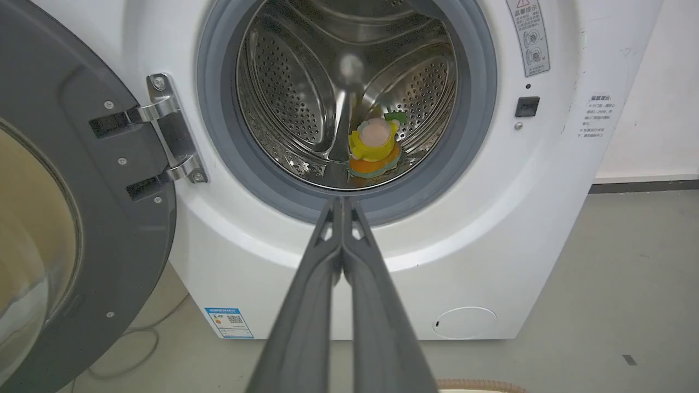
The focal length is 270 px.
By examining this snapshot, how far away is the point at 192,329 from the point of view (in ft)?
2.08

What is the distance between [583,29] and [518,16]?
0.06 m

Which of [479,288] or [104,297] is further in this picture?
[479,288]

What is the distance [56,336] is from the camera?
282 millimetres

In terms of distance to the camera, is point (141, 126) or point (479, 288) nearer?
point (141, 126)

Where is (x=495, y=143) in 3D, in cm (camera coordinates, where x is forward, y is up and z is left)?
(32.6, 6.4, -17.7)

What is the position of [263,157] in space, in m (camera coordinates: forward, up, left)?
(0.431, 0.063, 0.139)

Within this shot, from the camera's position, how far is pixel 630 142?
0.83 metres

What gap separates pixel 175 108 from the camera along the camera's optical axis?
1.020 feet

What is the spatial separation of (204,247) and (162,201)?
12.6 cm

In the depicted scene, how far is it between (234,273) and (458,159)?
39.0 cm

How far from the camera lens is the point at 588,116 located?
28.1 centimetres

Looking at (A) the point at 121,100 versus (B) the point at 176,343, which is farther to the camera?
(B) the point at 176,343

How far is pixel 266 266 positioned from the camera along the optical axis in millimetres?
435

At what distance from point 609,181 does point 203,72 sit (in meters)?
1.22

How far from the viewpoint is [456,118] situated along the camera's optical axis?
0.33 metres

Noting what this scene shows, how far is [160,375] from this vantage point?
55.0 cm

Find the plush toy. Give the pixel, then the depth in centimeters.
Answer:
[374,143], 62.6 centimeters
